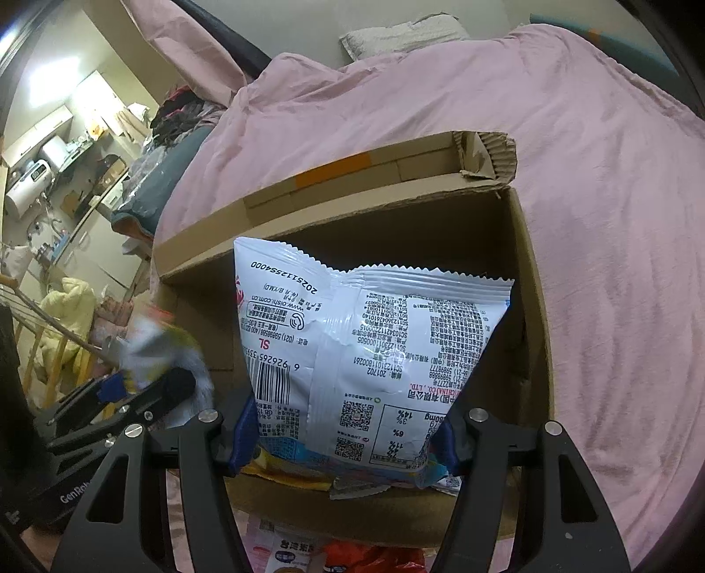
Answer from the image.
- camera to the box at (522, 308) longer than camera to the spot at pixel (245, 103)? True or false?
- false
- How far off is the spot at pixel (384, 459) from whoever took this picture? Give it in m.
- I'd say 0.083 metres.
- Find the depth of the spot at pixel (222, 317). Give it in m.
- Depth: 0.276 metres.
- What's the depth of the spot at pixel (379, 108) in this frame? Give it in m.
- I'd estimate 0.547 metres.
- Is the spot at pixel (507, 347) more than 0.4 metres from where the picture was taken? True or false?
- false
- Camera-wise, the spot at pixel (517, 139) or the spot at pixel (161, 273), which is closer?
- Closer: the spot at pixel (161, 273)
